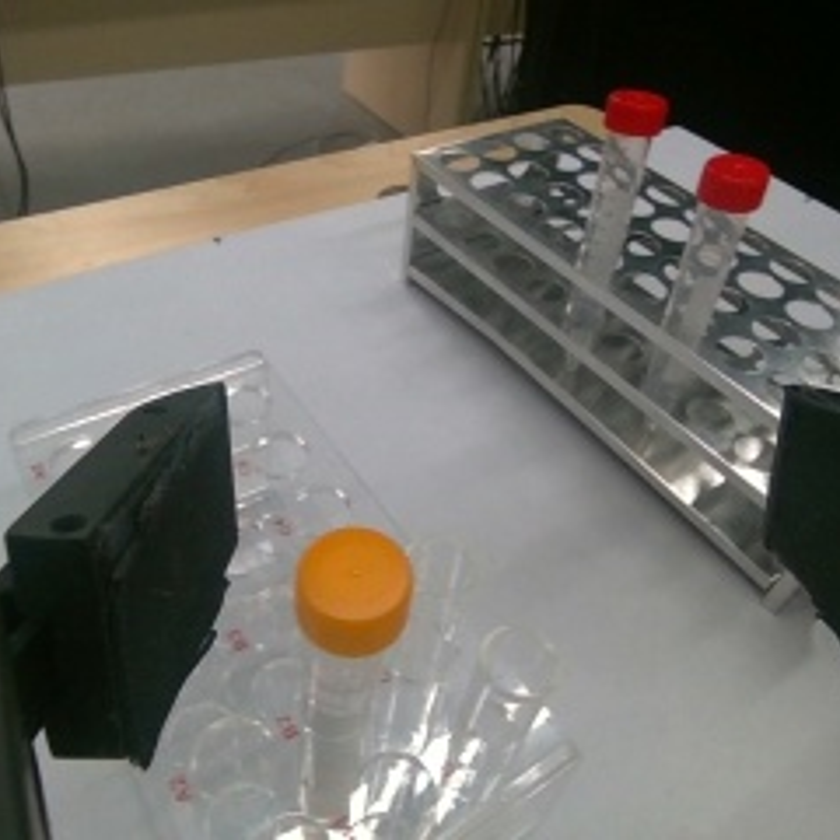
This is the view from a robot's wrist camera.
Question: To get to the red screw cap at (736, 173), which way along the depth axis does the orange cap at (355, 575) move, closer to the camera or farther from it?
Answer: Farther

Question: In the picture, is the red screw cap at (736, 173) further left or further right than the orange cap at (355, 575)?
Answer: Right

Question: Relative to where the red screw cap at (736, 173) is in the frame, is the orange cap at (355, 575) up or down?
Answer: Down

Question: For grasp planning: is the width of the red screw cap at (736, 173) more than 40 millimetres? Return a boolean.
Answer: False

Question: I need to know whether the orange cap at (355, 575) is too wide for fingers that open to 31 millimetres. Is it? Return a boolean.
Answer: False

